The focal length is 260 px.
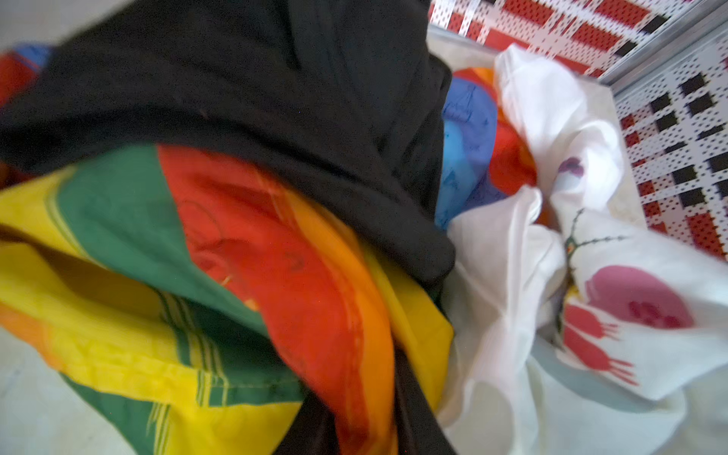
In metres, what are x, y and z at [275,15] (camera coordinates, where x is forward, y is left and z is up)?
(0.114, 0.042, 0.087)

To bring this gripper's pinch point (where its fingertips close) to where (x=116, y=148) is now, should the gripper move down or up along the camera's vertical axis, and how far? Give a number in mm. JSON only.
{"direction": "up", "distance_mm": 69}

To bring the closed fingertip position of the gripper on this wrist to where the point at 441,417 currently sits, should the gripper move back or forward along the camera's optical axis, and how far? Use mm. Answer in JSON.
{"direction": "back", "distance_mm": 30}

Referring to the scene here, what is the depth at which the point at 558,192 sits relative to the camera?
0.530 ft

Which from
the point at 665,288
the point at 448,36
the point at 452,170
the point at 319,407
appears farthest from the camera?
the point at 448,36

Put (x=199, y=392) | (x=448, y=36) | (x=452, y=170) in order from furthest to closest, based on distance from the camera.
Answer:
1. (x=448, y=36)
2. (x=452, y=170)
3. (x=199, y=392)

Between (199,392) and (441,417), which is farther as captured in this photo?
(199,392)

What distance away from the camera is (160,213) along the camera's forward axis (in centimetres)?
6.7

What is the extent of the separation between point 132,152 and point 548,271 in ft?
0.543

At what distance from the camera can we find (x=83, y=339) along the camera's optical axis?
8.0cm

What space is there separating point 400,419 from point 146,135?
9.7cm

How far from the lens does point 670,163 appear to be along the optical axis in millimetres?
356

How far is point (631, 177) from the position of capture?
1.149 ft

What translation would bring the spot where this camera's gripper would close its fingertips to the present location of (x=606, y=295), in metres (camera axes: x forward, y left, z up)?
(0.024, -0.112, 0.018)

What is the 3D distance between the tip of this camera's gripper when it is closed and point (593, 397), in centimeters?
10.3

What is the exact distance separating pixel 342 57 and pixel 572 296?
0.156 metres

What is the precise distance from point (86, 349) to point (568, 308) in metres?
0.193

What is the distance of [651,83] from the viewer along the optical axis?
388 mm

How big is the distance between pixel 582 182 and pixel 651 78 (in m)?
0.391

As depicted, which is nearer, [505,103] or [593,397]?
[593,397]

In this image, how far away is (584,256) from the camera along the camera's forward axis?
0.127 m

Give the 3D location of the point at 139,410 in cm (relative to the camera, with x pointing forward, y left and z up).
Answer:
(8.8, 8.0, -6.1)

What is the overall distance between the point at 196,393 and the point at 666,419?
186 mm

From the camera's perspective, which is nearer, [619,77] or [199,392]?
[199,392]

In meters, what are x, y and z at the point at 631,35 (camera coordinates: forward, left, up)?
(0.362, -0.374, 0.250)

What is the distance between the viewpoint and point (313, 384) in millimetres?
61

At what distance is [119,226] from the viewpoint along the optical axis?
67mm
